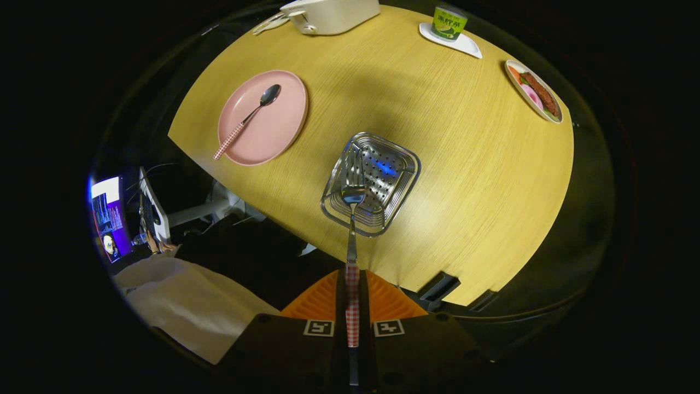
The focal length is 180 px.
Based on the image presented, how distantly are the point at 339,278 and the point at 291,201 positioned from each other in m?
0.200

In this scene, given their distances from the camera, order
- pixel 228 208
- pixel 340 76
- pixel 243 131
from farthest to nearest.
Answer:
pixel 228 208, pixel 243 131, pixel 340 76

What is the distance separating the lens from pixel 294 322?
0.063m

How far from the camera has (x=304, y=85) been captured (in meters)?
0.235

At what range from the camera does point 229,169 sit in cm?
29.2

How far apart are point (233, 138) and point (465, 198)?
0.415 metres

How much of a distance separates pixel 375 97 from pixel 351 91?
0.131 ft

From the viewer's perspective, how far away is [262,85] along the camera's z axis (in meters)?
0.230

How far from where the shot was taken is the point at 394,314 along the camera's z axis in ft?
0.251

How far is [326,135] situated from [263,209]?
186 mm

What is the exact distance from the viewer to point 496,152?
0.219 metres

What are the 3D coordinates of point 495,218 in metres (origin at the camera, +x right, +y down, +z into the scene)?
(0.248, 0.029, 0.243)

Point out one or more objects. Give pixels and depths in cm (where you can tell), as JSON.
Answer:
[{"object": "wooden table", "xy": [465, 164], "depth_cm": 23.2}, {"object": "spoon", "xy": [248, 118], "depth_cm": 24.9}, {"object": "wire cutlery holder", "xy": [372, 183]}, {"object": "pink plate", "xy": [273, 131], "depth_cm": 25.8}, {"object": "cream-coloured appliance", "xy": [328, 13]}, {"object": "small white dish", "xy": [465, 44]}]

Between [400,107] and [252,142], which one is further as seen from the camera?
[252,142]

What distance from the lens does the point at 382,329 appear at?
6.0 centimetres

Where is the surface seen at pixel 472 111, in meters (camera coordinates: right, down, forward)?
(0.195, -0.176, 0.209)

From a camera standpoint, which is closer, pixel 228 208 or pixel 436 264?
pixel 436 264

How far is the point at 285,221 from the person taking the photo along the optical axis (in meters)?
0.298
